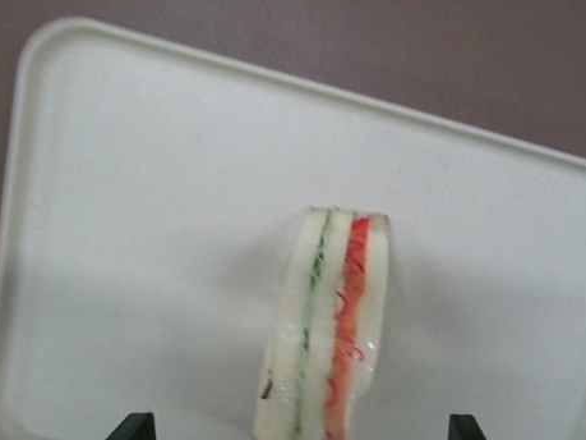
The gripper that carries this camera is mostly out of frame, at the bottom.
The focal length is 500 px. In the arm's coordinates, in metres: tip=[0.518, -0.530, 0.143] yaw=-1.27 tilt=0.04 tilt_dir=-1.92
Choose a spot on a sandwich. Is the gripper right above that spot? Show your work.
Sandwich: at (323, 353)
Where the gripper would land: (311, 339)
Gap right in the image ≈ 0.006 m
Gap up in the image ≈ -0.007 m
Image right, in the arm's axes = (cos(yaw), sin(yaw)) = (cos(-1.27), sin(-1.27)) = (0.296, -0.955)
Image up, in the arm's axes = (-sin(yaw), cos(yaw)) = (0.955, 0.296)
Move = gap right * image right + gap up * image up = 0.006 * (0.296, -0.955) + (-0.007) * (0.955, 0.296) = (-0.005, -0.008) m
Goal = tip + move = (0.518, -0.530) + (-0.005, -0.008) = (0.513, -0.538) m
Distance to move = sqrt((-0.005)^2 + (-0.008)^2) = 0.009 m
Lined up (within 0.02 m)? 0.009 < 0.02, so yes
